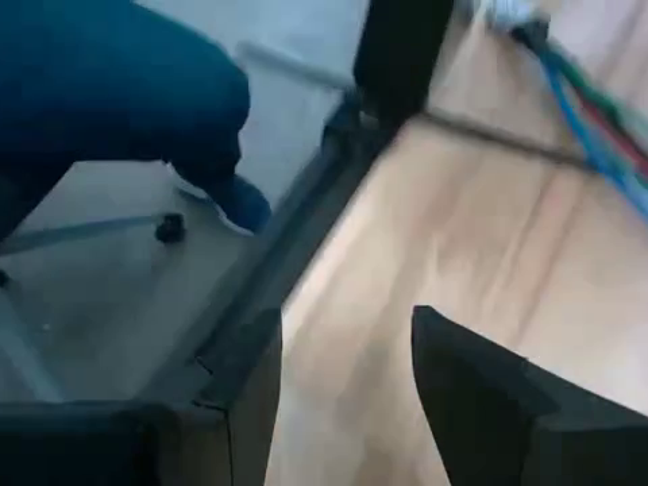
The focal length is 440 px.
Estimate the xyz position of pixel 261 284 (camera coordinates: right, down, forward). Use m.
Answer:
(-0.019, 0.012, 0.131)

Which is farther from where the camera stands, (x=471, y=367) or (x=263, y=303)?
(x=263, y=303)

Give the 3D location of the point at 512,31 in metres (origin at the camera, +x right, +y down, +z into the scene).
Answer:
(0.085, -0.095, 0.200)

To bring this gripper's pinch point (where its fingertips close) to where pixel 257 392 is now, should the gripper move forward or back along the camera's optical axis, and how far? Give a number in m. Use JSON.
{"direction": "back", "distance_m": 0.036}

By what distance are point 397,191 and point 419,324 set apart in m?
0.063

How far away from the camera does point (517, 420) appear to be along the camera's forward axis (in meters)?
0.063

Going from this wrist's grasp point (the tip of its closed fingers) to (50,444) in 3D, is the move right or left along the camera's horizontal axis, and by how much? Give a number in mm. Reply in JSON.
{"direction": "left", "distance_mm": 28}

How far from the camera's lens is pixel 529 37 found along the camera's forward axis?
0.198 metres

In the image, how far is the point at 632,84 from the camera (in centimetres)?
19.3

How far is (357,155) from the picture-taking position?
6.18 inches

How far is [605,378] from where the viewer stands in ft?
0.428

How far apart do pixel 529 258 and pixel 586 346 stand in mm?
31

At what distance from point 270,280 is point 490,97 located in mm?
118

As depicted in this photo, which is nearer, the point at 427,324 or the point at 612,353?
the point at 427,324

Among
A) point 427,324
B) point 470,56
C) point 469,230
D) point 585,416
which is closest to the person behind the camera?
point 585,416

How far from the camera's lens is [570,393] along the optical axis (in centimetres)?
6.6

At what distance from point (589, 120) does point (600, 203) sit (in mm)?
40

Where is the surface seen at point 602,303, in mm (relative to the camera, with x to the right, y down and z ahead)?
(89, 19, 142)

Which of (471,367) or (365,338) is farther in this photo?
(365,338)

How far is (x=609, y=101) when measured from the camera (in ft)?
0.608

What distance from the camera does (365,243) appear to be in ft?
0.463

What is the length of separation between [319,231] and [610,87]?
0.147 m

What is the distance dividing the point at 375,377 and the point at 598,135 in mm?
134

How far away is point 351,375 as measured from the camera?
0.399 feet

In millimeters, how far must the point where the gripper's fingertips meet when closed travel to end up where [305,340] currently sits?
21

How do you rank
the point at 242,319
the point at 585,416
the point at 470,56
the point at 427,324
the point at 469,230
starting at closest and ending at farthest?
the point at 585,416, the point at 427,324, the point at 242,319, the point at 469,230, the point at 470,56

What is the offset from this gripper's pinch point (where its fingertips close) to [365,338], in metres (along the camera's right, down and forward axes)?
(0.006, 0.008, 0.018)
